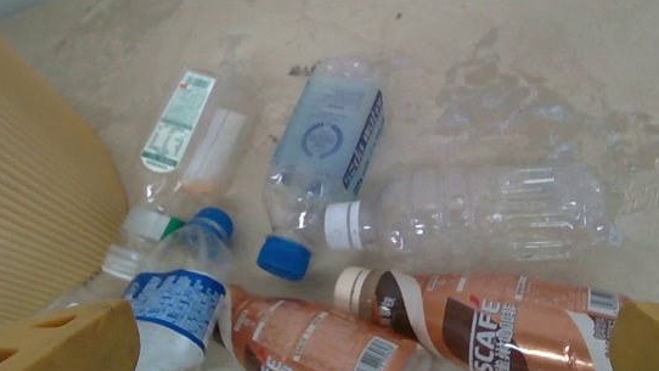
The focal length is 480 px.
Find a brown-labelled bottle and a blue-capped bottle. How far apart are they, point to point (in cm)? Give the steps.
Brown-labelled bottle: at (528, 333), depth ~ 23.2 cm
Blue-capped bottle: at (326, 149), depth ~ 31.6 cm
Difference across the image ~ 13.9 cm
Depth difference = 31.6 - 23.2 = 8.4 cm
Straight-line distance = sqrt(difference across the image**2 + depth difference**2) = sqrt(13.9**2 + 8.4**2) = 16.2 cm
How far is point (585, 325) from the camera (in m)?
0.225
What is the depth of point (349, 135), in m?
0.322
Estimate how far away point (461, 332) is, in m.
0.247
